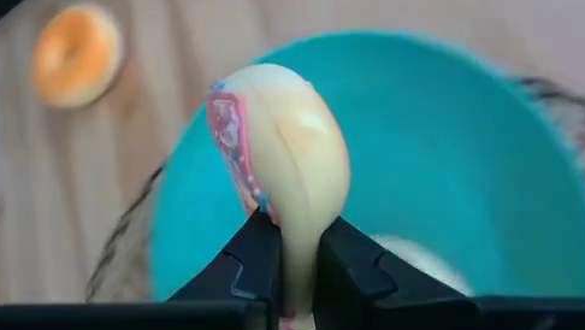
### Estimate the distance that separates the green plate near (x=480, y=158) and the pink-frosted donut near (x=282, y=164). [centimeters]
It comes to 13.5 centimeters.

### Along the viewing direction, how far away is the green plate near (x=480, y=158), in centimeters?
It's roughly 18.6 centimeters from the lens.

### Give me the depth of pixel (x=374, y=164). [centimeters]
That's 20.7 centimeters.

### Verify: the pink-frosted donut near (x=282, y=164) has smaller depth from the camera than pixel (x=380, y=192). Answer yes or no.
yes

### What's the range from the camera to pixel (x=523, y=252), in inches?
Pixel (x=523, y=252) sits about 6.6 inches away.

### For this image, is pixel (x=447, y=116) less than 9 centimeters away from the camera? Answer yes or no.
no

